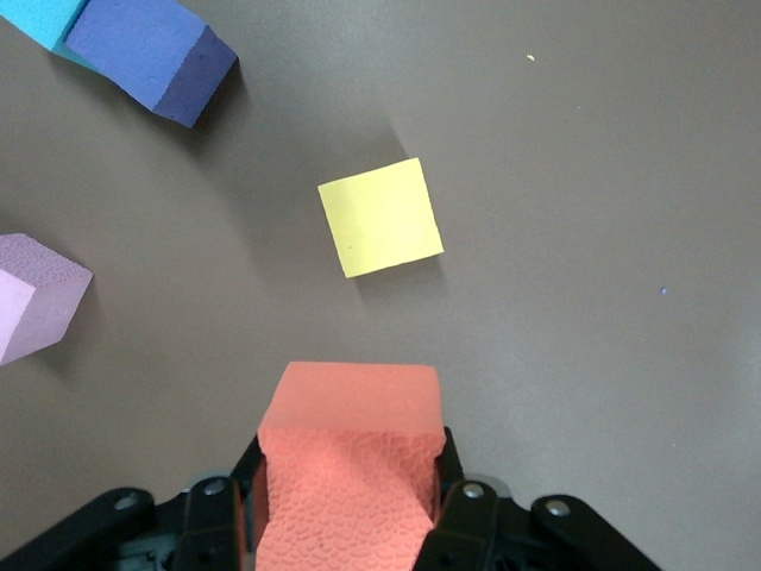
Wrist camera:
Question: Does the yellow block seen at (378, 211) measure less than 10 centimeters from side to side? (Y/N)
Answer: Y

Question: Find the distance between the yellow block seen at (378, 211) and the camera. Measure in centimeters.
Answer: approx. 27.8 centimeters

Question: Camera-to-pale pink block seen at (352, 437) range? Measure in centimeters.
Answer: approx. 13.1 centimeters

